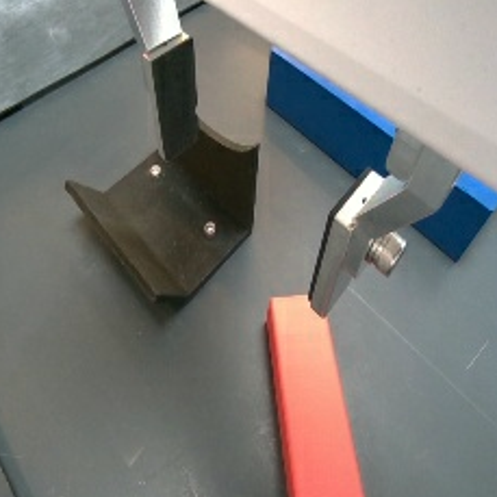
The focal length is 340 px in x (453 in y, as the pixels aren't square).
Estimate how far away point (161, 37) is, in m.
0.137
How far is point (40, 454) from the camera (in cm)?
22.3
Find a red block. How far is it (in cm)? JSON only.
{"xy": [326, 491], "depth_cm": 19.2}
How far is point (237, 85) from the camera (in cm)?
40.0
